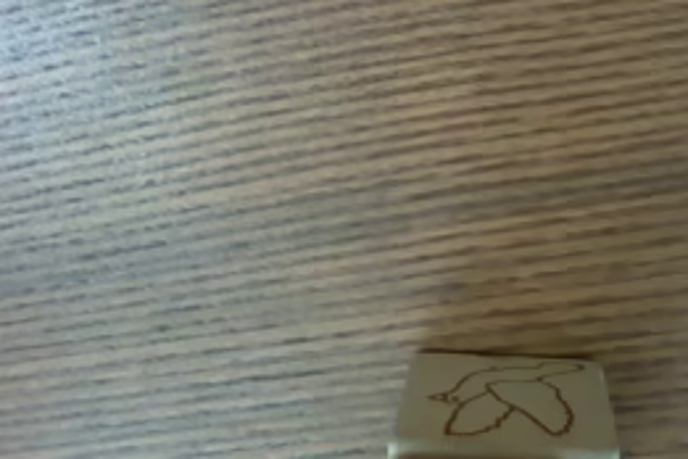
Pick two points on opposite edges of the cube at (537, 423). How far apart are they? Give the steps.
True size ≈ 3.2 cm
Edge pixels: (408, 388), (619, 446)
Size in the image = sqrt((619 - 408)^2 + (446 - 388)^2) = 219 px
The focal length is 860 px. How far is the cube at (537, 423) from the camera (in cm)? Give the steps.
Distance from the camera = focal length * true size / size in the image = 860 * 3.2 / 219 = 12.6 cm
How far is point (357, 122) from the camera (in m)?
0.128
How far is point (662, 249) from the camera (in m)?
0.132
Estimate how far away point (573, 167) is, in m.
0.128
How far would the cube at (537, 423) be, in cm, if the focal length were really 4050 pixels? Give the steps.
Distance from the camera = focal length * true size / size in the image = 4050 * 3.2 / 219 = 59.2 cm
